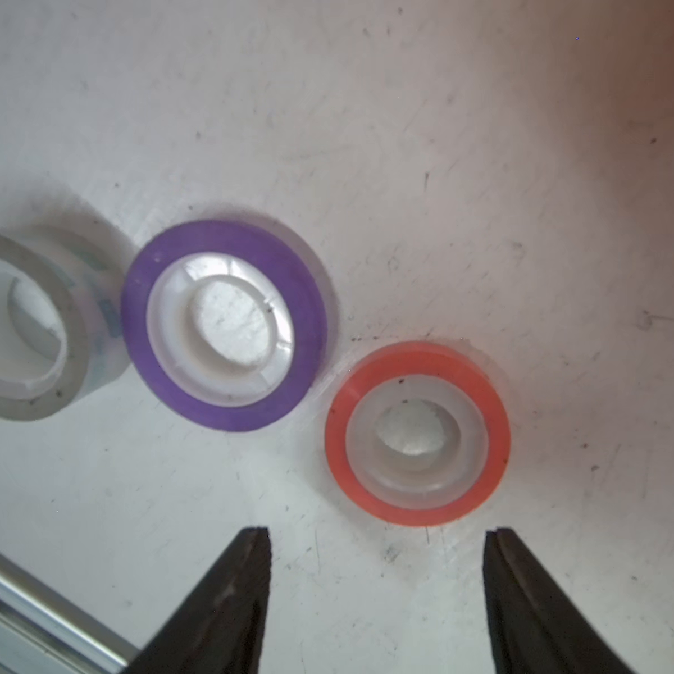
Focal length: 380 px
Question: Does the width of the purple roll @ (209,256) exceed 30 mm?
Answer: yes

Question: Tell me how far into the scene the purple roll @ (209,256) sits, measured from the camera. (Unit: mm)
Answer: Estimated at 98 mm.

